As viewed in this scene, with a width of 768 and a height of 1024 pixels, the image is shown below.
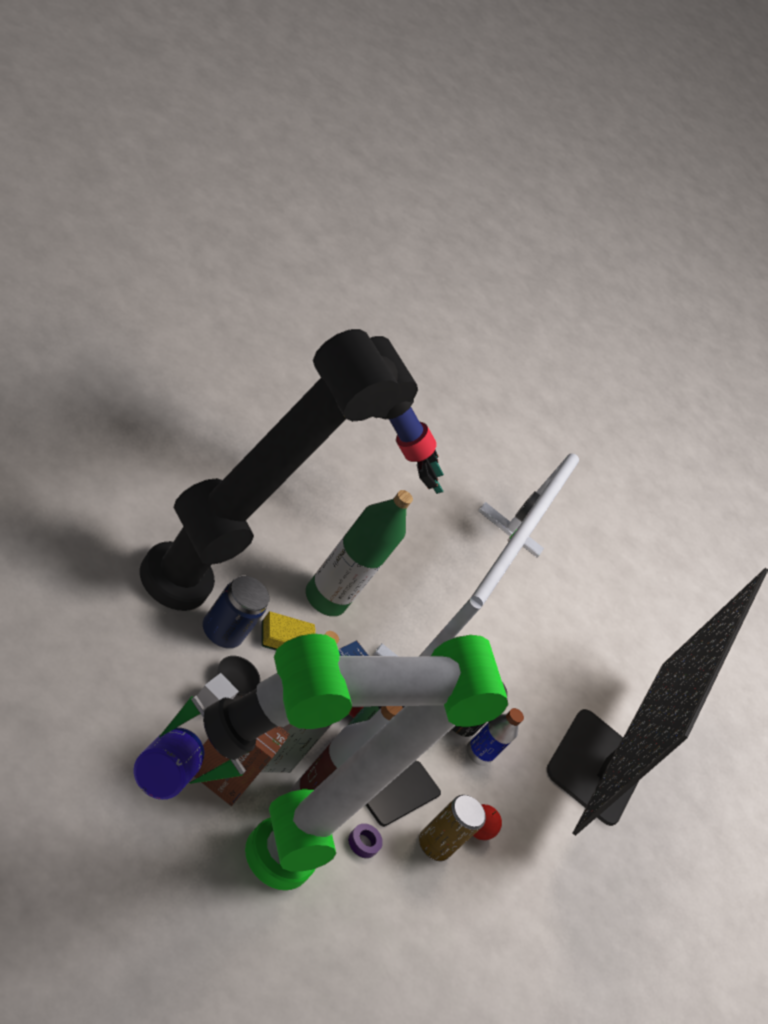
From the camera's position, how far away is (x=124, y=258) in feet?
11.057

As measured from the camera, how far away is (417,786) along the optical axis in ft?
9.318

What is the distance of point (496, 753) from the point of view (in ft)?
9.620

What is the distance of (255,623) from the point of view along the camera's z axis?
9.183 feet

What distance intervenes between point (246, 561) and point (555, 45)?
8.848 feet

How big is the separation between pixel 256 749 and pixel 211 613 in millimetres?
353

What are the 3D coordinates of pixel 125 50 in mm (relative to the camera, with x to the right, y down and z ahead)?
(-620, -1107, 3858)

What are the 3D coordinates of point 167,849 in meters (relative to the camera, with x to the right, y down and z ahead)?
(-0.339, 0.528, 2.519)

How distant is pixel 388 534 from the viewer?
2.853 metres

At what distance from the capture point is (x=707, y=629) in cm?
309.5

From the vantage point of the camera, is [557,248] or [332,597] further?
[557,248]

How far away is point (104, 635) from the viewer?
2.722m

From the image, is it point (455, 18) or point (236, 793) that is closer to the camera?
point (236, 793)

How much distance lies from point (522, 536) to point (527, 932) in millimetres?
720

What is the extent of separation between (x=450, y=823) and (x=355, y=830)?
0.524 ft

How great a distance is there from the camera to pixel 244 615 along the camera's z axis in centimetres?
276.4

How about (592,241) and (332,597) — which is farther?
(592,241)

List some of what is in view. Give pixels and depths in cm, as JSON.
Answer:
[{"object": "monitor", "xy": [656, 725], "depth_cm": 286.7}]
